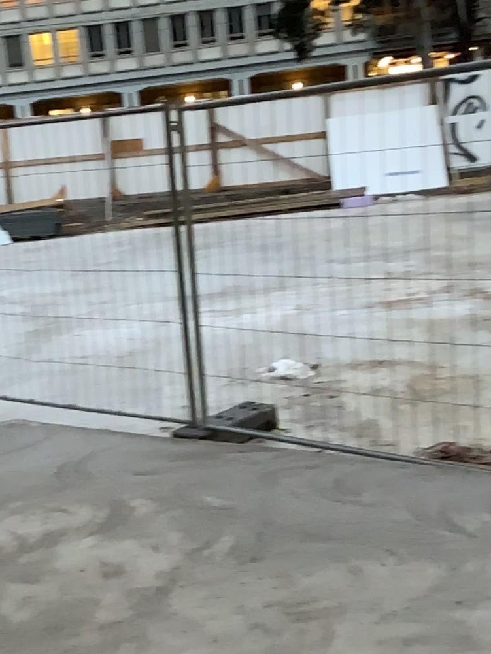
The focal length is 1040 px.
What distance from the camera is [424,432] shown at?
4984 millimetres

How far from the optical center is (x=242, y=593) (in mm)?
3543

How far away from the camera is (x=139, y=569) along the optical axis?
3869 mm

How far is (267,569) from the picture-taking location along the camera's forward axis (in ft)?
12.3

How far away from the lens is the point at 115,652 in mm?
3154

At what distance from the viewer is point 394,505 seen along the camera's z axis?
4354 millimetres

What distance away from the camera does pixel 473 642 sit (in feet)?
9.88

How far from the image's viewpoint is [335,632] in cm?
316
